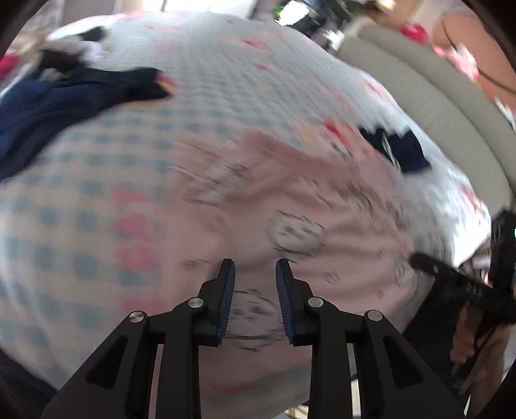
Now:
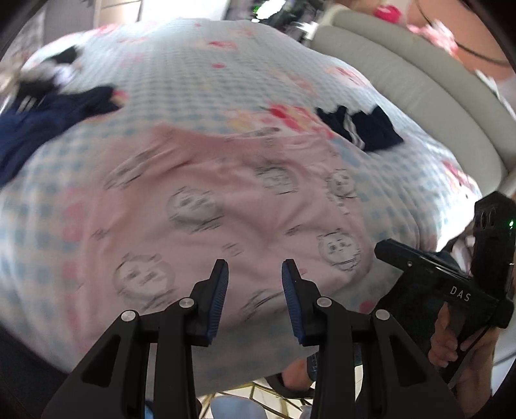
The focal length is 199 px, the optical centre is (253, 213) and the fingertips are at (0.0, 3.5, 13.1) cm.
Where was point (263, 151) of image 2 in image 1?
[350, 176]
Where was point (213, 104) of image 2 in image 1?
[274, 109]
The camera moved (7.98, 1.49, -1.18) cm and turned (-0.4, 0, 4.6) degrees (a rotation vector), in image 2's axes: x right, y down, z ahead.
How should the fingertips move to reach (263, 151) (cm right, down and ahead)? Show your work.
Same point in image 1: (350, 176)
Lens distortion: too large to triangulate
Depth by eye ≈ 18.6 cm
Right of the camera ≈ 1.0 cm
Down from the camera ≈ -6.0 cm
From the fingertips = (right, down, depth) - fingertips = (1.0, -6.0, 18.6) - (0.0, 3.5, 13.1) = (1.0, -9.5, 5.5) cm
Between the fingers? no
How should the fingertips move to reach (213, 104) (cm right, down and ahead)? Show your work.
Same point in image 1: (274, 109)
Lens distortion: too large to triangulate
Depth by eye ≈ 26.6 cm
Right of the camera ≈ -6.1 cm
Down from the camera ≈ -16.6 cm
From the fingertips = (right, down, depth) - fingertips = (-6.1, -16.6, 26.6) - (0.0, 3.5, 13.1) = (-6.1, -20.1, 13.5) cm
Between the fingers? no
